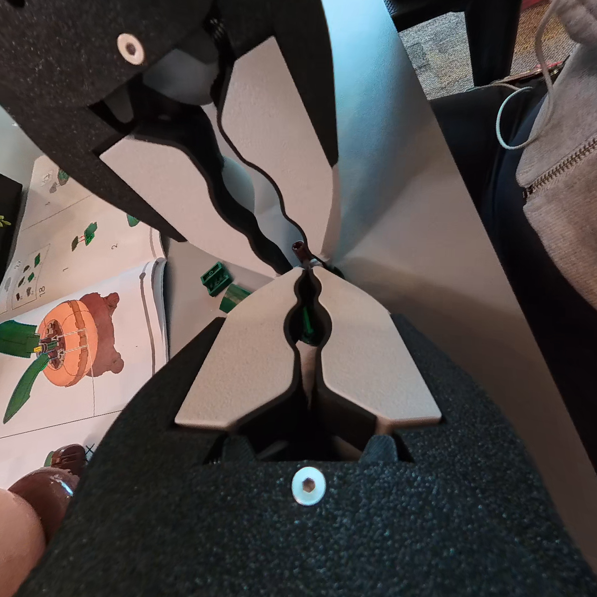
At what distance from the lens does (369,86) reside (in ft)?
0.570

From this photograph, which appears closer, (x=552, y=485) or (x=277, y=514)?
(x=277, y=514)

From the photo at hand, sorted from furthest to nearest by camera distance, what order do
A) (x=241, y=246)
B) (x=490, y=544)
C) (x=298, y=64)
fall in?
(x=241, y=246)
(x=298, y=64)
(x=490, y=544)

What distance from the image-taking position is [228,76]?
80mm

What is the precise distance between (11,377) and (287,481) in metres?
0.251

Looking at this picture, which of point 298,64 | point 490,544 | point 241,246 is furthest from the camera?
point 241,246

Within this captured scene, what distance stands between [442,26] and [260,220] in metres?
1.385

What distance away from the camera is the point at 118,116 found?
85 millimetres

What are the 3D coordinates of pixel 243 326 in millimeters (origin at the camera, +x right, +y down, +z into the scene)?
(-18, 9, 93)

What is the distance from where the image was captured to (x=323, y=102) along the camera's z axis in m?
0.086

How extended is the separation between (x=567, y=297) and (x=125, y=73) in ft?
0.825

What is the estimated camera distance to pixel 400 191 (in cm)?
14.7

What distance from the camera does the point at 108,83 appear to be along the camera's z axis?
0.076m

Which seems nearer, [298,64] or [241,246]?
[298,64]

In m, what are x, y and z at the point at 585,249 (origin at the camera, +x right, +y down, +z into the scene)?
(0.164, -0.028, 0.153)

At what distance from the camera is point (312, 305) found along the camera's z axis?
12.9 cm

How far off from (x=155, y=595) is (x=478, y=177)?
0.322m

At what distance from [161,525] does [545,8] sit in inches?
60.85

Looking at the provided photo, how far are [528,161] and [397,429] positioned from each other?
21.0cm

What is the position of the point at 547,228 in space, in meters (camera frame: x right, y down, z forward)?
(0.156, -0.044, 0.168)

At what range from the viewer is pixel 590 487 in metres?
0.093

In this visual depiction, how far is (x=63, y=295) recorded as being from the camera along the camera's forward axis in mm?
222

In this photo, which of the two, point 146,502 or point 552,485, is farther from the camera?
point 552,485
